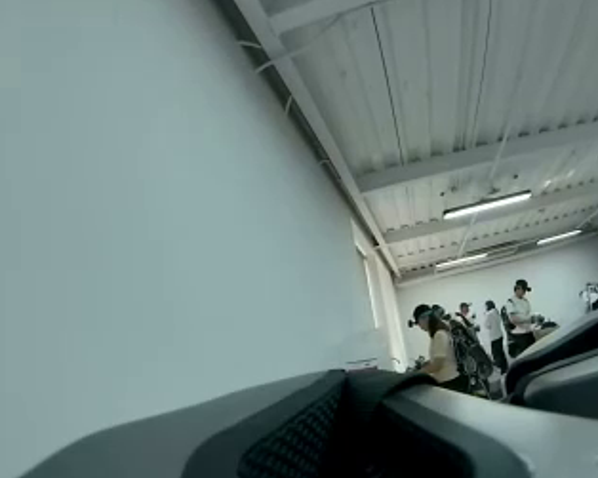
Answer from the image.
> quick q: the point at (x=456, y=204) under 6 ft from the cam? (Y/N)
N
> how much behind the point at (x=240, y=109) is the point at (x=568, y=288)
~7.9 ft
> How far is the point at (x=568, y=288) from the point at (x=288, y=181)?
~17.5 ft
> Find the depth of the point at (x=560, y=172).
~9.5 ft
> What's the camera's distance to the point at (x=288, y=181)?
~5.3 ft
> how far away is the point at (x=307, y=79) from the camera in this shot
~6.0 ft
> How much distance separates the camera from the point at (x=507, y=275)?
~13.7 ft
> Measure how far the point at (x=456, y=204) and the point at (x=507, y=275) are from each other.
~6.2 ft
